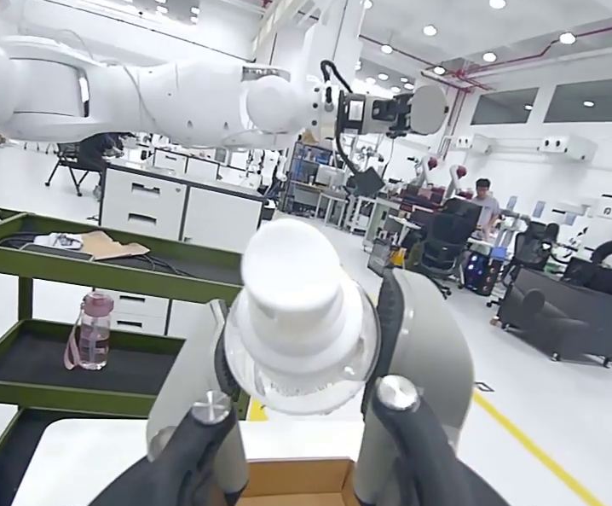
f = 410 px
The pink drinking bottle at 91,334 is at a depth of 1.055m.
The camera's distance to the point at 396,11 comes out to 5.682m.
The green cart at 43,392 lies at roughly 0.893m from the camera.
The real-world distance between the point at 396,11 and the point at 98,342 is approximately 6.027m.
